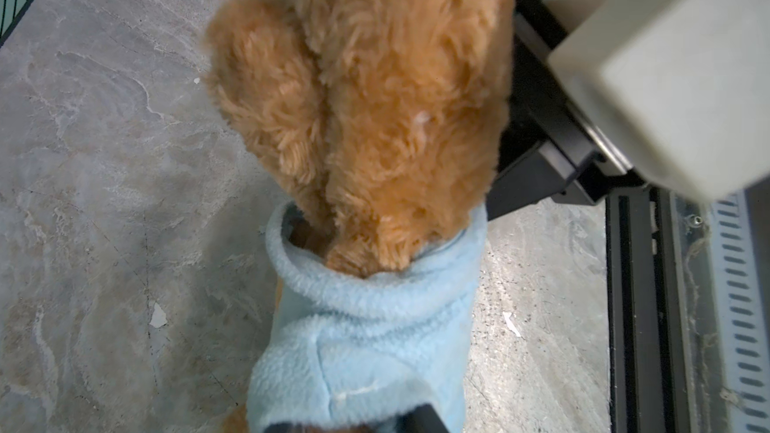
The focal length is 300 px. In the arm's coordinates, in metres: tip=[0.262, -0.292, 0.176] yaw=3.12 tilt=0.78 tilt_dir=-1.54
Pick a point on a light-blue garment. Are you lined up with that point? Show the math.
Light-blue garment: at (365, 355)
Where the gripper would land if lowered vertically: (352, 407)
Gap right in the picture: about 0.005 m
Gap up in the picture: about 0.015 m
Picture right, in the arm's axes = (cos(yaw), sin(yaw)) = (cos(3.12), sin(3.12)) = (-1.000, 0.022)
Picture up, in the arm's axes = (-sin(yaw), cos(yaw)) = (-0.022, -1.000)
Move = gap right * picture right + gap up * picture up = 0.005 * (-1.000, 0.022) + 0.015 * (-0.022, -1.000) = (-0.005, -0.015) m
Target = tip + move = (0.262, -0.292) + (-0.005, -0.015) = (0.257, -0.307) m
Distance to move = sqrt((-0.005)^2 + (-0.015)^2) = 0.016 m
Lined up (within 0.02 m)? 0.016 < 0.02, so yes
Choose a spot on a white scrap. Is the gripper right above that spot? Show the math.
White scrap: at (159, 316)
Where the gripper would land if lowered vertically: (352, 407)
Gap right in the picture: about -0.184 m
Gap up in the picture: about 0.040 m
Picture right, in the arm's axes = (cos(yaw), sin(yaw)) = (cos(3.12), sin(3.12)) = (-1.000, 0.022)
Picture up, in the arm's axes = (-sin(yaw), cos(yaw)) = (-0.022, -1.000)
Move = gap right * picture right + gap up * picture up = -0.184 * (-1.000, 0.022) + 0.040 * (-0.022, -1.000) = (0.183, -0.044) m
Target = tip + move = (0.262, -0.292) + (0.183, -0.044) = (0.445, -0.336) m
Distance to move = sqrt(0.183^2 + (-0.044)^2) = 0.188 m
Lined up (within 0.02 m)? 0.188 >= 0.02, so no
